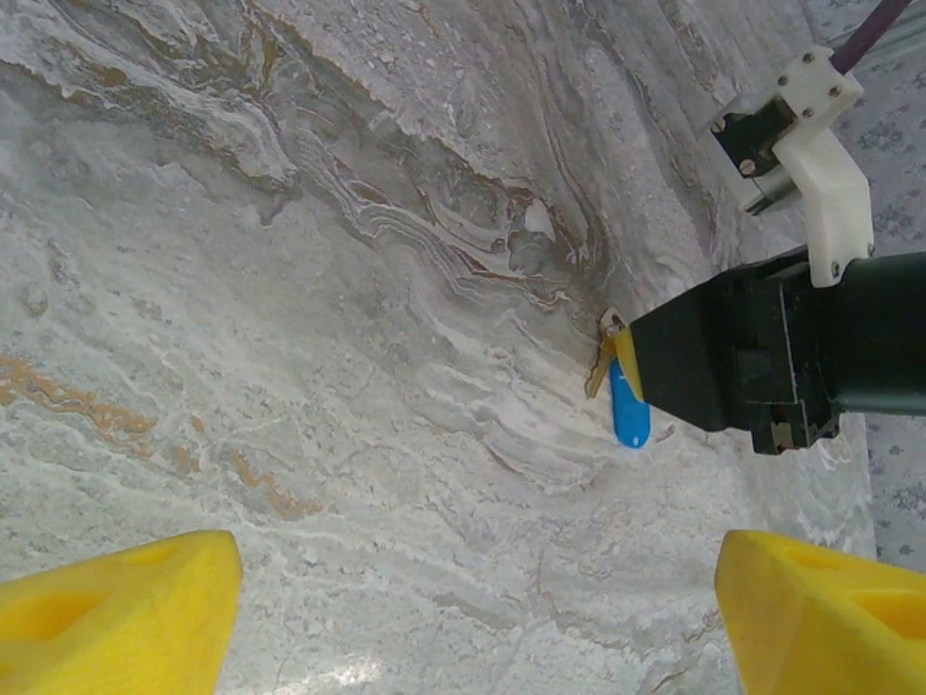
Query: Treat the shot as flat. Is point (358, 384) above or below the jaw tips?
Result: Above.
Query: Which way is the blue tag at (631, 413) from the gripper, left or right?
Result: Right.
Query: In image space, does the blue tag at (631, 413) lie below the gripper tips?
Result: No.
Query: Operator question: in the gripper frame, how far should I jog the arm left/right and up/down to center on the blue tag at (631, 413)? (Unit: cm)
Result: Right 8 cm / down 9 cm.
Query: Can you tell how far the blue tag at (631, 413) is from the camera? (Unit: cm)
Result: 29 cm.
